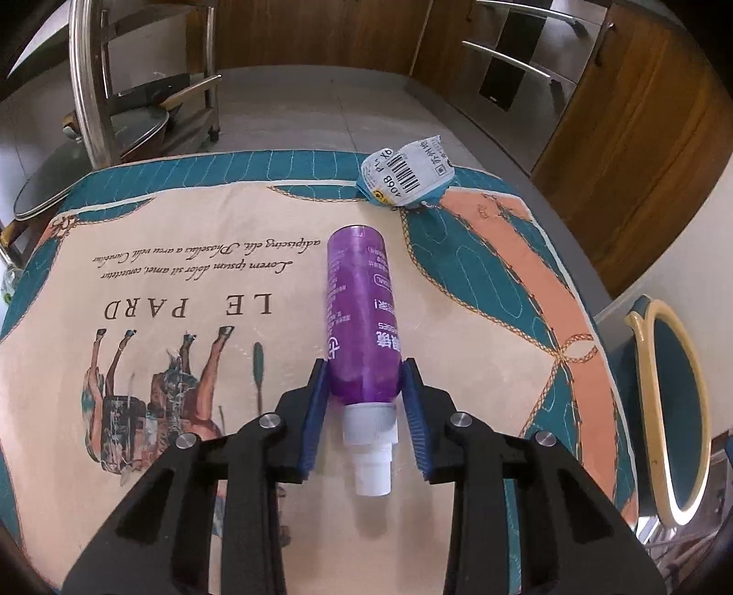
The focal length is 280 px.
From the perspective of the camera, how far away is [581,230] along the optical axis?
1.605 ft

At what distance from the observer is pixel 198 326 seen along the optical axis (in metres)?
0.13

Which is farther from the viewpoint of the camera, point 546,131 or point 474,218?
point 546,131

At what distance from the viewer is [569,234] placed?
0.53m

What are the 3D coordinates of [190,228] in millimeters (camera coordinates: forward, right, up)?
(160, -116, 49)

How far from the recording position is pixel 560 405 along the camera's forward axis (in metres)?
0.13

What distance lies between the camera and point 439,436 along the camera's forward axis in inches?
2.84

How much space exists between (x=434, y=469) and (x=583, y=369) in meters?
0.16

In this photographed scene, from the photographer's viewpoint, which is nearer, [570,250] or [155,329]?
[155,329]

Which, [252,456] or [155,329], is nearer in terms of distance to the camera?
[252,456]

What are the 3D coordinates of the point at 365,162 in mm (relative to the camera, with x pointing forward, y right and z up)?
(190, 2, 102)

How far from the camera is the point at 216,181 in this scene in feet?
0.62

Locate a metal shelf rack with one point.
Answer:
(92, 92)

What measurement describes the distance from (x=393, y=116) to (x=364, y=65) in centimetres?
54.3

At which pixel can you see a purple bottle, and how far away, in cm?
[361,315], 11.4 cm

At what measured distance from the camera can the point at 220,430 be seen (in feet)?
0.34

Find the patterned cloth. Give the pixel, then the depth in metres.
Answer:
[183,256], 0.148 metres

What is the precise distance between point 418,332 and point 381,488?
83mm

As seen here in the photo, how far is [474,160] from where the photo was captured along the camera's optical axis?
832 millimetres

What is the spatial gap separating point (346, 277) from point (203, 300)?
0.08 m
